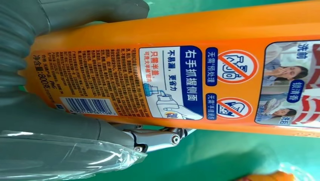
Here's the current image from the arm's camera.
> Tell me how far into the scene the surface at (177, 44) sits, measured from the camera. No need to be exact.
7 cm.
